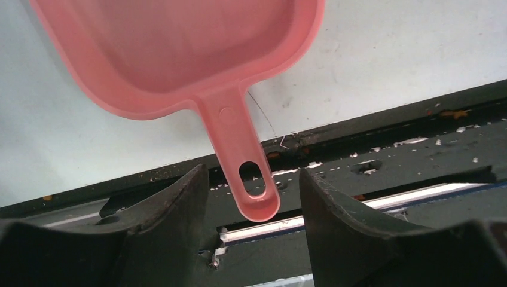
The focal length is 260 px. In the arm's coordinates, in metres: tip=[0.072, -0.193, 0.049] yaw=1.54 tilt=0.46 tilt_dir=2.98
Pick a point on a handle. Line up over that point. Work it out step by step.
Handle: pixel (222, 110)
Going straight down, the gripper lands at: (248, 144)
Gap right in the picture ≈ -0.016 m
Gap up in the picture ≈ 0.037 m
Picture right, in the arm's axes = (cos(yaw), sin(yaw)) = (cos(1.54), sin(1.54)) = (0.031, 1.000)
Picture up, in the arm's axes = (-sin(yaw), cos(yaw)) = (-1.000, 0.031)
Move = gap right × picture right + gap up × picture up = -0.016 × (0.031, 1.000) + 0.037 × (-1.000, 0.031) = (-0.037, -0.015) m
New position = tip + move = (0.072, -0.193) + (-0.037, -0.015) = (0.035, -0.208) m
Distance to move = √((-0.037)² + (-0.015)²) = 0.040 m
Already lined up (within 0.02 m)? 0.040 ≥ 0.02, so no
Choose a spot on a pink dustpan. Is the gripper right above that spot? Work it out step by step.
Pink dustpan: pixel (162, 57)
Going straight down, the gripper lands at: (248, 144)
Gap right in the picture ≈ -0.053 m
Gap up in the picture ≈ 0.062 m
Picture right, in the arm's axes = (cos(yaw), sin(yaw)) = (cos(1.54), sin(1.54)) = (0.031, 1.000)
Picture up, in the arm's axes = (-sin(yaw), cos(yaw)) = (-1.000, 0.031)
Move = gap right × picture right + gap up × picture up = -0.053 × (0.031, 1.000) + 0.062 × (-1.000, 0.031) = (-0.064, -0.051) m
New position = tip + move = (0.072, -0.193) + (-0.064, -0.051) = (0.008, -0.244) m
Distance to move = √((-0.064)² + (-0.051)²) = 0.082 m
Lined up (within 0.02 m)? 0.082 ≥ 0.02, so no
